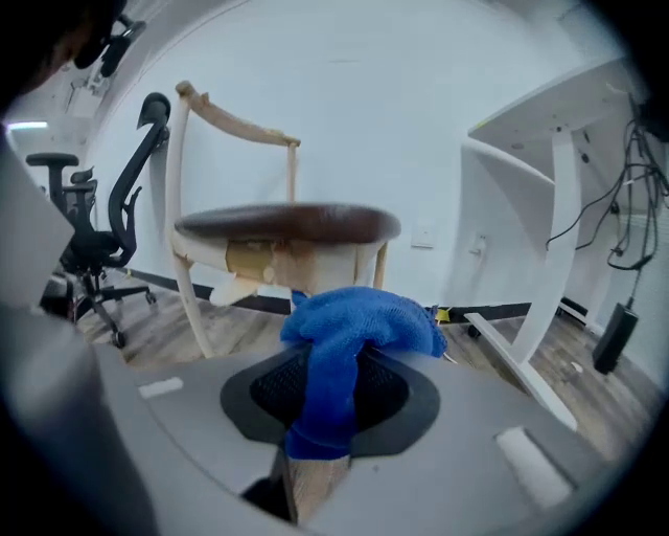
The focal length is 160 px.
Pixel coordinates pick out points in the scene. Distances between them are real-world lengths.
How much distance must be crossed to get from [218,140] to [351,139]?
0.577m

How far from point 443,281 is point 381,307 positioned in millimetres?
598

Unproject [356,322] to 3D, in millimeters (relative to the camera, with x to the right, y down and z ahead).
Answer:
(13, 34, 88)

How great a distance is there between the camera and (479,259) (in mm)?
498

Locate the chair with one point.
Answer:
[283, 225]

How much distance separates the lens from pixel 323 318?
0.306ft

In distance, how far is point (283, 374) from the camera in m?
0.068

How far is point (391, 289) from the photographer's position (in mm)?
577

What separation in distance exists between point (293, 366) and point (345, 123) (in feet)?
2.130

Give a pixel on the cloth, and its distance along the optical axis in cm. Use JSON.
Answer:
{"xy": [350, 326], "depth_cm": 8.8}

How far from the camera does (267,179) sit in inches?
20.60

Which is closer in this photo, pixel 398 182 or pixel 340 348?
pixel 340 348

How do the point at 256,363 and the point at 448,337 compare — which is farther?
the point at 448,337

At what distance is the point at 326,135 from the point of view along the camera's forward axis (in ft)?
1.496

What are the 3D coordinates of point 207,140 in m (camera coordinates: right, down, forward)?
(-0.586, -0.564, 0.492)

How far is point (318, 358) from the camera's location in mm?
85

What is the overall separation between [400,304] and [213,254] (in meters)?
0.177

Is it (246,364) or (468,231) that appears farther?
(468,231)

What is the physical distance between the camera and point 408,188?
47.4 centimetres
